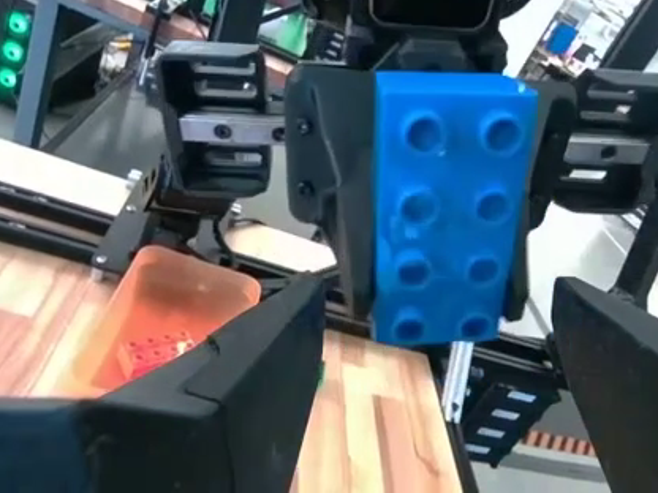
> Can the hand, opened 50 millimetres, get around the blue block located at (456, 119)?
Yep.
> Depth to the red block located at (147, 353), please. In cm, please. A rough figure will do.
47 centimetres.
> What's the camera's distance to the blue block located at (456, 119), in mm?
111 millimetres.
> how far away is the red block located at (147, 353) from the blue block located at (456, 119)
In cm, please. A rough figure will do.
46 centimetres.
